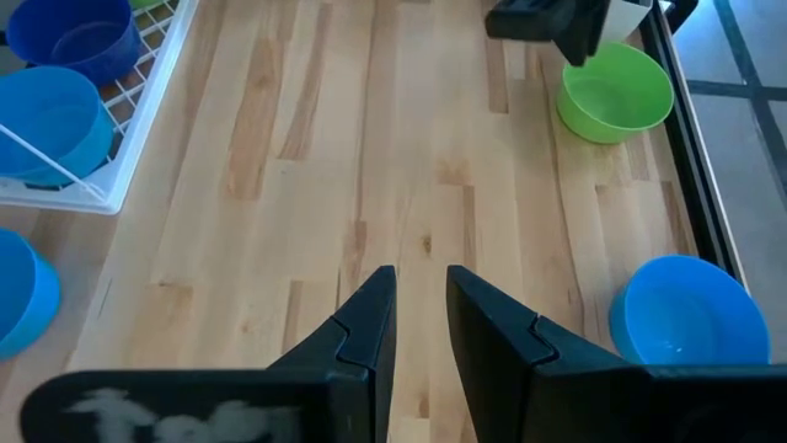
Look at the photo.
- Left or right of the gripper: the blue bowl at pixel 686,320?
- Right
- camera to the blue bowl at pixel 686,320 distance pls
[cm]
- Approximately 37 centimetres
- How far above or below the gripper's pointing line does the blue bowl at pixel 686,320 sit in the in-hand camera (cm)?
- Down 16 centimetres
